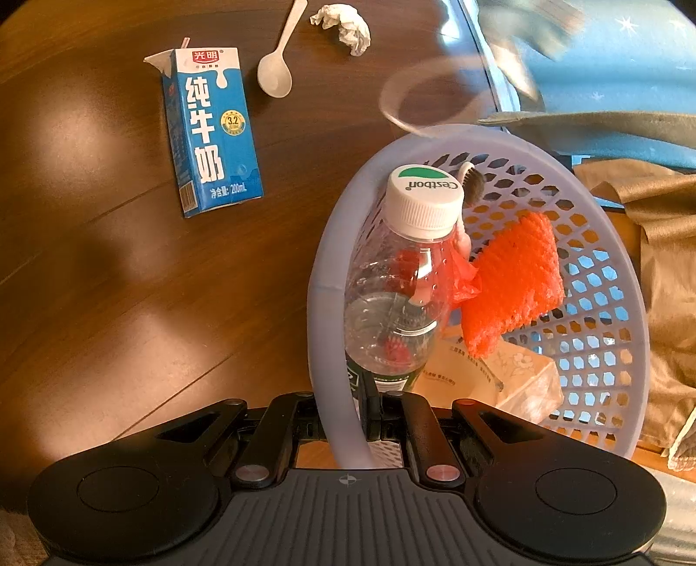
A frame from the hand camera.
When point (607, 364) and point (515, 49) are compared by distance to the camera, the closer is point (607, 364).
The distance of point (179, 190) from point (607, 364) is about 32.2 centimetres.
The distance from the camera to point (578, 193) comes out to 15.0 centimetres.
Point (262, 85) is at a depth of 21.0 centimetres.
Going straight from point (155, 108) to point (262, 85) covers 8.6 centimetres.
Along the camera's viewing axis, point (155, 108) is 17.3 centimetres out.
Point (179, 190) lies at roughly 19.2 centimetres from the camera.
